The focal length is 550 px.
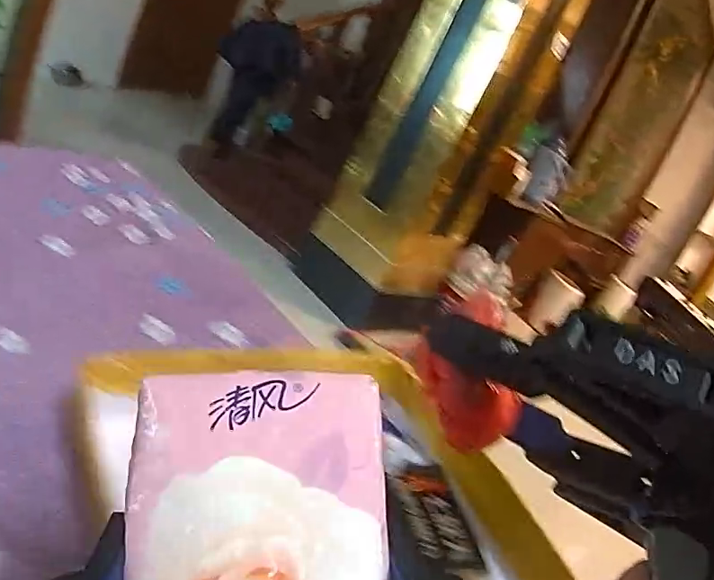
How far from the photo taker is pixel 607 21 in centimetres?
259.0

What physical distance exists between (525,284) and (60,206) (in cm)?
309.8

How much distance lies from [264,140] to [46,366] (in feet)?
10.647

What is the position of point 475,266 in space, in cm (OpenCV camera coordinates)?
(52.2, -11.2, 240.9)

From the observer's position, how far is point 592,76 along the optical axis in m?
2.717

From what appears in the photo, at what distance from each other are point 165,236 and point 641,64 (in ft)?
11.511

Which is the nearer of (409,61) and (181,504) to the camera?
(181,504)

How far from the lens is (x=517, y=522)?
12.16 inches

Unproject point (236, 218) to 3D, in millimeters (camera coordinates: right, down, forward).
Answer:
(-594, -366, 2740)

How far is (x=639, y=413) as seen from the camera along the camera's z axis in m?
0.149

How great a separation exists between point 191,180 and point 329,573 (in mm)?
3107

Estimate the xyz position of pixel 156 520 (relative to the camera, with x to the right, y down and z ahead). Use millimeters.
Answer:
(-38, 43, 93)

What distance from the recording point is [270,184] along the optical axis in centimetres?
295.5

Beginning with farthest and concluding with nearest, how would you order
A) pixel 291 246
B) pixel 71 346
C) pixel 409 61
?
pixel 291 246, pixel 409 61, pixel 71 346

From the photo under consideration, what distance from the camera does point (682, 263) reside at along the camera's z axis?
4333 millimetres

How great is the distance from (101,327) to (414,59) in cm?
200.5

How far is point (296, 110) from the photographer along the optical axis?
3.540 meters

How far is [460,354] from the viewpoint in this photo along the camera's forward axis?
0.667 feet

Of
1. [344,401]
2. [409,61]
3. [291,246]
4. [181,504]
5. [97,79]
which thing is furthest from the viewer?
[97,79]

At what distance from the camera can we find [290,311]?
2.156 metres

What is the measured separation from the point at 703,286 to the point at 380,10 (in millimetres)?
3432

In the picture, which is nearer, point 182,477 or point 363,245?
point 182,477

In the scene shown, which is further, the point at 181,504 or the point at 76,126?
the point at 76,126
